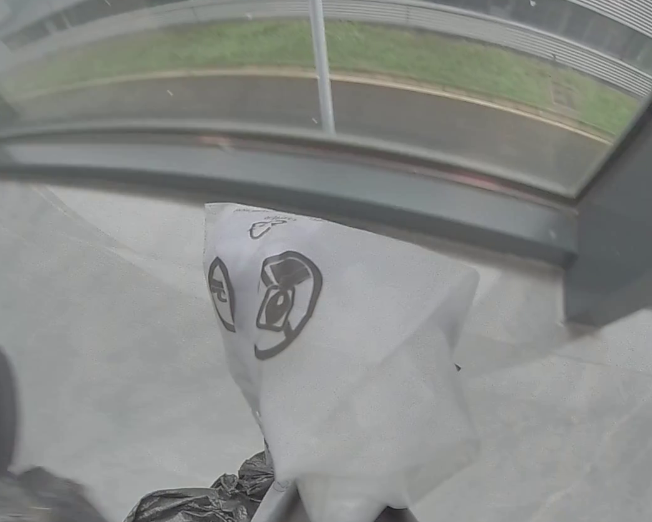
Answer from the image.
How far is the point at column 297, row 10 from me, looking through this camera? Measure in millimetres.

297 millimetres

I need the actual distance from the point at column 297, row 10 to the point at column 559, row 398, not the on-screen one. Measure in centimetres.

54.0 centimetres

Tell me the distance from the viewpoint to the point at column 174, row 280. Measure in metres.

0.446 metres

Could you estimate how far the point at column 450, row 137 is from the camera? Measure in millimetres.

388 millimetres

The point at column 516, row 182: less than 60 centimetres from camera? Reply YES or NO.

YES

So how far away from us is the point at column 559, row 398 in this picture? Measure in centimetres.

32.6 centimetres

